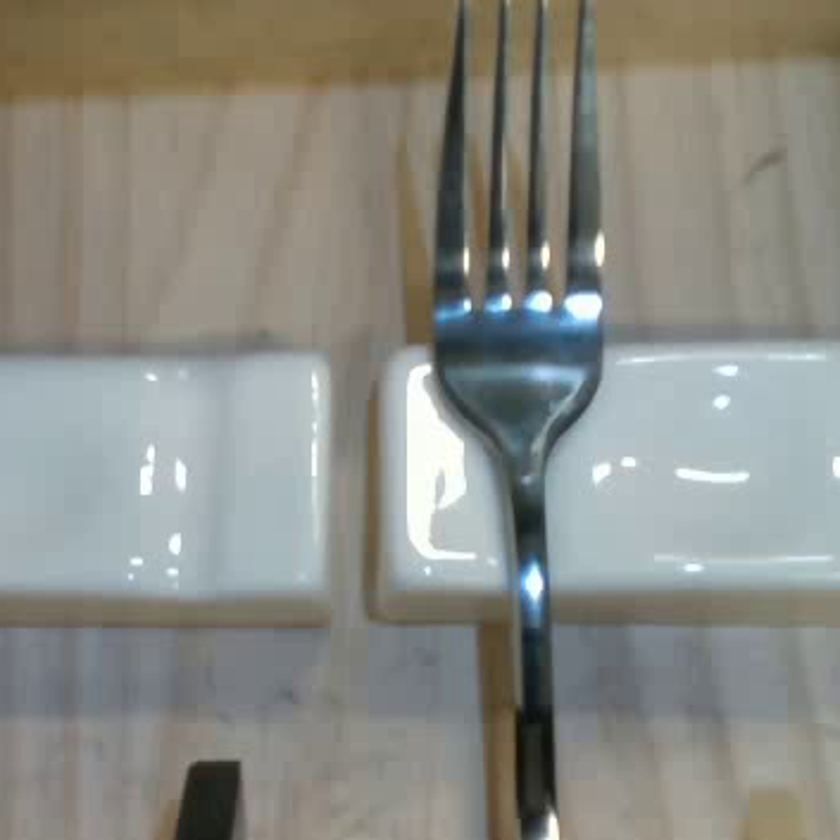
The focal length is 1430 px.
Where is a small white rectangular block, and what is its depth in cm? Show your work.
Pixel: (24, 486)
Endpoints: (5, 358), (5, 622)
Span in the image = 622 − 358 = 264 px
True span ≈ 4.4 cm
Distance from the camera = focal length × true span ÷ span in the image = 1430 × 4.4 ÷ 264 = 23.8 cm
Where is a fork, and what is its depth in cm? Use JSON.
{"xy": [517, 362], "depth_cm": 22.3}
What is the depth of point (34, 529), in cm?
22.9
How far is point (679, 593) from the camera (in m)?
0.222
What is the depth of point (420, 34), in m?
0.244
